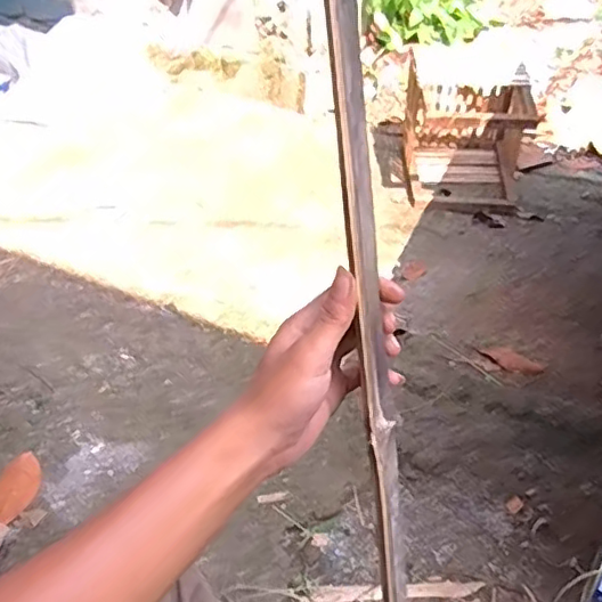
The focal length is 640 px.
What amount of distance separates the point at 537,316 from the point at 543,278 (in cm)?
15.1

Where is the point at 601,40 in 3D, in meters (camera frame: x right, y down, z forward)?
(1.121, -0.972, 2.404)

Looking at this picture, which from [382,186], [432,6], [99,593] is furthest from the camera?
[432,6]

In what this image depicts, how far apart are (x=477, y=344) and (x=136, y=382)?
0.670 m

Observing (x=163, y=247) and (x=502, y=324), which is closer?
(x=502, y=324)

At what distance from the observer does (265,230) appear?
159.6 cm

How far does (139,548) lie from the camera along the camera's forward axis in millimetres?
363

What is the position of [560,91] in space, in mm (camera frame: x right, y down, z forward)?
(853, -688, 2119)

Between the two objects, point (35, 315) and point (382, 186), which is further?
point (382, 186)

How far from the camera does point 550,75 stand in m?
2.184

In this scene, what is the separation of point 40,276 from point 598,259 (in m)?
1.290

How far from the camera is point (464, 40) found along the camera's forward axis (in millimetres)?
2360

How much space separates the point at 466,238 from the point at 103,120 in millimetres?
1113

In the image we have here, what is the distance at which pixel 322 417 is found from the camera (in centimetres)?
43.7

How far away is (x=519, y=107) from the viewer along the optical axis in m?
1.588

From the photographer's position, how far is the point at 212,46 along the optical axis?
2177mm

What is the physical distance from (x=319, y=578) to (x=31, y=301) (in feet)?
2.755

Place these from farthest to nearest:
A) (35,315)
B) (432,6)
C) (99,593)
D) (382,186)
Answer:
(432,6) > (382,186) > (35,315) > (99,593)

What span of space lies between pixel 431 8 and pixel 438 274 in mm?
1343

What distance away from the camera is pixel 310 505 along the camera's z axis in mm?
1003

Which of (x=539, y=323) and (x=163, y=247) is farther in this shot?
(x=163, y=247)

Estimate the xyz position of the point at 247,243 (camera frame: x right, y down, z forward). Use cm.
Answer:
(-12.8, -13.9, 155.7)

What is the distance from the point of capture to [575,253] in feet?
5.132
